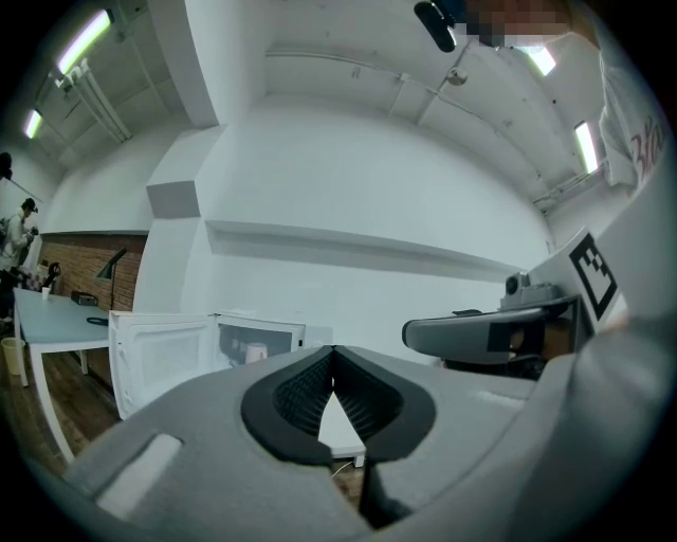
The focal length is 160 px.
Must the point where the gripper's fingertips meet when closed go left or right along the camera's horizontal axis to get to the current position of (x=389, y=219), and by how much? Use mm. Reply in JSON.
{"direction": "right", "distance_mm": 322}

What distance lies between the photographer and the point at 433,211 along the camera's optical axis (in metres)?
1.041

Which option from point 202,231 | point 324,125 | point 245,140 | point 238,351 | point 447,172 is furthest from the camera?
point 447,172

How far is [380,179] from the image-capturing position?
1018mm

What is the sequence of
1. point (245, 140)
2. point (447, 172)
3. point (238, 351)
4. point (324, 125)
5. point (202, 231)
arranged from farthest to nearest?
point (447, 172) > point (324, 125) > point (245, 140) > point (202, 231) > point (238, 351)

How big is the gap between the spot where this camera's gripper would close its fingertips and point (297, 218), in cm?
82.3

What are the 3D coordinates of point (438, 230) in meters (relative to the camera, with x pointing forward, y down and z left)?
(1.002, -0.264, -0.721)

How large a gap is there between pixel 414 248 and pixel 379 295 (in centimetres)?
40.1

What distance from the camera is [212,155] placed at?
67.3 centimetres

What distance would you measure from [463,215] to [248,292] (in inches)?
68.11

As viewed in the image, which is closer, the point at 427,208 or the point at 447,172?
the point at 427,208

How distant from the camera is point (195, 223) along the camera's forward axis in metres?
0.699

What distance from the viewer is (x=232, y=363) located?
50.9 centimetres

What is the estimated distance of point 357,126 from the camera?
1.159m

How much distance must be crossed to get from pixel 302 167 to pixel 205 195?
613mm

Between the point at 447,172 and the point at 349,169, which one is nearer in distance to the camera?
the point at 349,169

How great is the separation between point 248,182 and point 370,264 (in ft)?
3.065

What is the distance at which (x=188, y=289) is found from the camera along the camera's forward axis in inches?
25.83

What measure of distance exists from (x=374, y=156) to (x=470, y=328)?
1.369m

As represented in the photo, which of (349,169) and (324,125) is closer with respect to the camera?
(349,169)

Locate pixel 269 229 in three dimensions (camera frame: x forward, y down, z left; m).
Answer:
(0.868, -0.222, 0.389)

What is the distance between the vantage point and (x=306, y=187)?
0.894 meters

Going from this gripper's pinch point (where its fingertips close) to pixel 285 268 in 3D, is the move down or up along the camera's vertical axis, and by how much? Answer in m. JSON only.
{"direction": "up", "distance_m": 0.048}

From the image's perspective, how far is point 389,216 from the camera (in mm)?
946

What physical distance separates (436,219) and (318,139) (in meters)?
1.073

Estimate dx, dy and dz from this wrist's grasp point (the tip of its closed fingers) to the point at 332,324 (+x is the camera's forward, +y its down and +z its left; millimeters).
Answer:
(786, 279, 31)

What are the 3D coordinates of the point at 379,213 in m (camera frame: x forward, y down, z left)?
(0.936, -0.335, -0.263)
